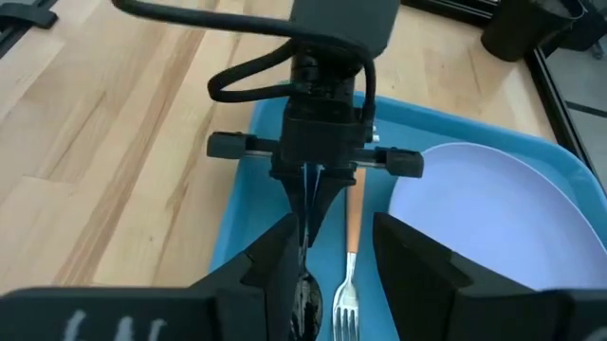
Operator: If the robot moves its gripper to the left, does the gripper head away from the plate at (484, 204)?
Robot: yes
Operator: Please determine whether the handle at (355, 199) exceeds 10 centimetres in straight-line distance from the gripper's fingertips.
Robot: yes
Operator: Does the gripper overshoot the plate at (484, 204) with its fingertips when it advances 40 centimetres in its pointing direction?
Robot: yes
